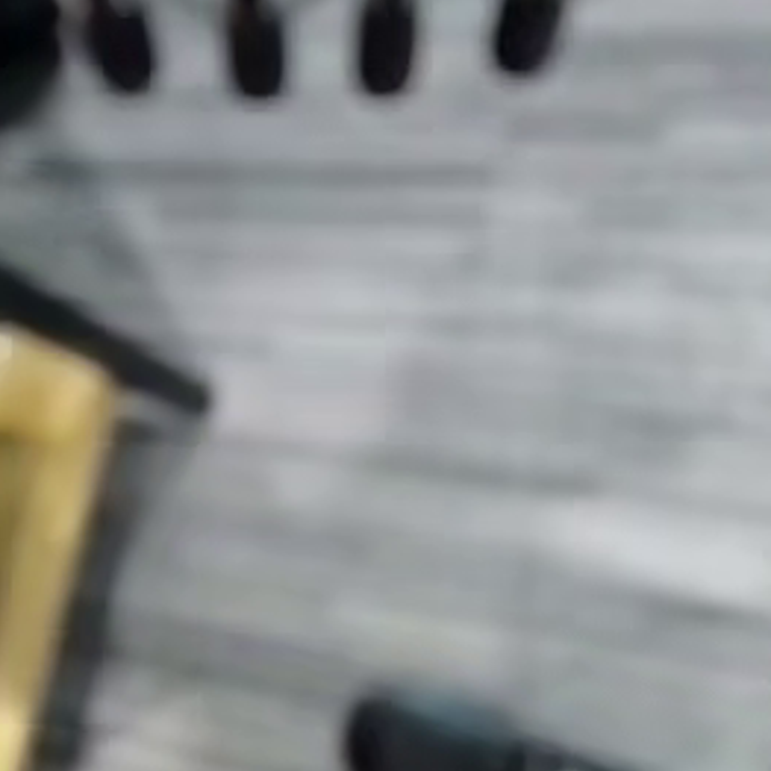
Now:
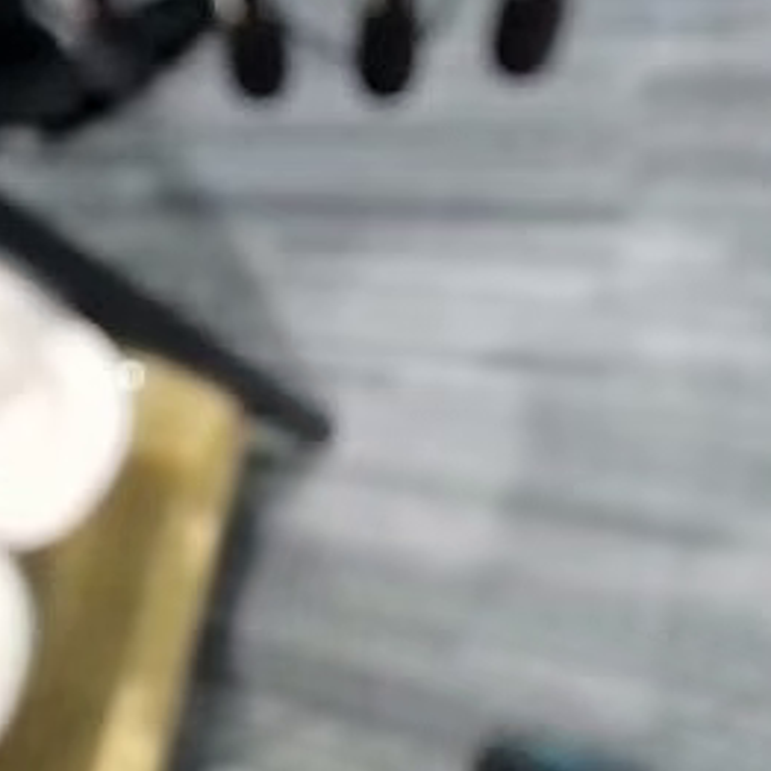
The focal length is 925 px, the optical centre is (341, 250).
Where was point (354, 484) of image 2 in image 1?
[231, 451]
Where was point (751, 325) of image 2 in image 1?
[607, 282]
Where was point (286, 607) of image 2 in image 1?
[164, 577]
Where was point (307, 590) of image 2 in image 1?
[184, 558]
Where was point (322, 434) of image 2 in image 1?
[200, 404]
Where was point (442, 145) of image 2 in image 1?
[318, 113]
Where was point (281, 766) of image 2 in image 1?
[159, 734]
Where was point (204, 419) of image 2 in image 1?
[72, 394]
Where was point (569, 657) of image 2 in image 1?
[435, 609]
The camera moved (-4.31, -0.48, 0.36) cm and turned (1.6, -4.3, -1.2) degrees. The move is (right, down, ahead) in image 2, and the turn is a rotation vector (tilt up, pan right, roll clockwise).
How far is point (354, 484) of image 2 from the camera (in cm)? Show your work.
Same point in image 1: (231, 451)
Lens distortion: small
With the camera's turn undone = (231, 451) rotated by (-1.6, 4.3, 1.2) degrees = (296, 475)
Shift in x = 296 − 354 = -58 px
Pixels from centre = 296 − 341 = -45 px
Depth = (focal length × move right − pixels from centre × move ahead) / shift = (925 × (-4.31) − (-45) × 0.36) / (-58) = (-3986.75 − (-16.2)) / (-58) = -3970.55 / (-58) = 68.5 cm
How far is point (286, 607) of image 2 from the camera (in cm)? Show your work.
Same point in image 1: (164, 577)
Lens distortion: small
With the camera's turn undone = (164, 577) rotated by (-1.6, 4.3, 1.2) degrees = (227, 599)
Shift in x = 227 − 286 = -59 px
Pixels from centre = 227 − 341 = -114 px
Depth = (focal length × move right − pixels from centre × move ahead) / shift = (925 × (-4.31) − (-114) × 0.36) / (-59) = (-3986.75 − (-41.04)) / (-59) = -3945.71 / (-59) = 66.9 cm
